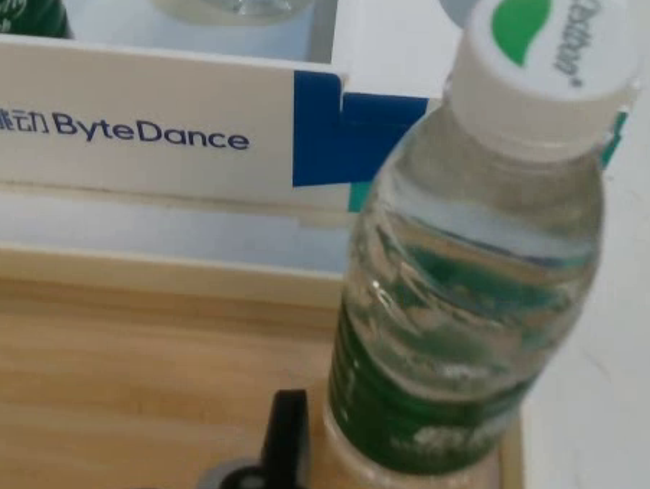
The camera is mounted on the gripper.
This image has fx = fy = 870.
Which has more distance from the camera: the bottle near x=482, y=292 or the tray near x=49, y=391?
[a] the tray
[b] the bottle
a
Please compare the surface at x=570, y=286 and the surface at x=330, y=293 and say which is nearer to the camera.
[a] the surface at x=330, y=293
[b] the surface at x=570, y=286
b
The surface at x=84, y=48 closer than 0.7 m to the lens?
[a] No
[b] Yes
b
Tell me how far into the scene the surface at x=179, y=384 sits, measured from the camera.
[a] 0.216 m
[b] 0.318 m
[c] 0.147 m
[d] 0.100 m
b
